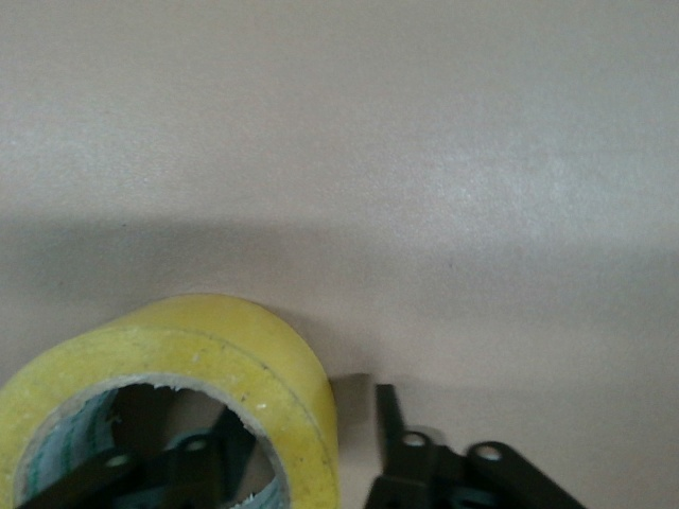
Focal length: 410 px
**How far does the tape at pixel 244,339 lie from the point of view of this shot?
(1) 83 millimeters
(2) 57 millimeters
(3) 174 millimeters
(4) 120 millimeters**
4

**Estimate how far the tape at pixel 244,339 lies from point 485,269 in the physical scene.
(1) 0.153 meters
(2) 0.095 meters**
2

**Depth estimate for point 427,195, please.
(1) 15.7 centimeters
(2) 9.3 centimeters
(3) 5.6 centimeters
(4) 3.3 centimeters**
1

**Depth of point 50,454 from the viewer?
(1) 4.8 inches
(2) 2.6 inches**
1

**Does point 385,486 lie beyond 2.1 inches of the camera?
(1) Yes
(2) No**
1

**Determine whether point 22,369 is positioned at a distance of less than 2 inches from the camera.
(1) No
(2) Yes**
1

